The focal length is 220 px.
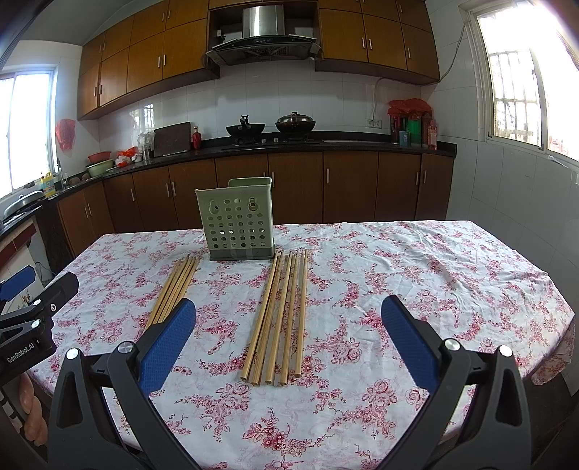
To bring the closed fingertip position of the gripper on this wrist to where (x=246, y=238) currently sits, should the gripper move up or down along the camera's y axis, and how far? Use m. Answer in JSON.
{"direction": "up", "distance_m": 0.031}

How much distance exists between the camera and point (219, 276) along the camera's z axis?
0.366 meters

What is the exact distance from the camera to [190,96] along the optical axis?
1670mm

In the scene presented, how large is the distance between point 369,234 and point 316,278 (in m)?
0.213

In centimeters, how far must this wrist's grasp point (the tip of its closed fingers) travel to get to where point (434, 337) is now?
8.4

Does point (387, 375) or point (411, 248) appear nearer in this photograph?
point (387, 375)

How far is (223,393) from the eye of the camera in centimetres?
17.8

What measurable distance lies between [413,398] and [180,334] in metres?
0.224

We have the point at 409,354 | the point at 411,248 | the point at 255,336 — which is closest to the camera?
the point at 409,354

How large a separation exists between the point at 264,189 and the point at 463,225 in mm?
606

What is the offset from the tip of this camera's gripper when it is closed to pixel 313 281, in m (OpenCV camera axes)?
(0.037, 0.037, 0.219)

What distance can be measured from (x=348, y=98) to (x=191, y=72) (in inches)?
54.31

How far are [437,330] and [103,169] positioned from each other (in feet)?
8.604

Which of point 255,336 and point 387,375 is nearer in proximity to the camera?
point 387,375

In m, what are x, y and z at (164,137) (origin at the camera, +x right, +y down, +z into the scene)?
(-1.198, -0.942, 1.759)

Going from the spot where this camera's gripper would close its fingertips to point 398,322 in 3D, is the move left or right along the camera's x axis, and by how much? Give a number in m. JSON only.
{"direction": "right", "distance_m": 0.049}

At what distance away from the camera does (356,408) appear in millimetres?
159

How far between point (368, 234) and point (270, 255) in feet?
0.773

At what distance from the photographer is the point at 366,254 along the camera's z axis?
0.418 metres

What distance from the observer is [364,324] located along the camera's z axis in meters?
0.259

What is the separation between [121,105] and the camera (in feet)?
5.013

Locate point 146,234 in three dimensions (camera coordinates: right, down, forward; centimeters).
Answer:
(-39.7, -0.1, 53.2)

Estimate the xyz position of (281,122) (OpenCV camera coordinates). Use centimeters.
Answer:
(-5.6, -84.6, 153.4)

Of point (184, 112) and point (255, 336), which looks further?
point (184, 112)

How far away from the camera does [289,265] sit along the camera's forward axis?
38.4 centimetres

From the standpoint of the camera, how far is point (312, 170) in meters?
1.475

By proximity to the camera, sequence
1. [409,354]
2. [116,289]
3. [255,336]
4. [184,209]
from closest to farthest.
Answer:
[409,354] → [255,336] → [116,289] → [184,209]
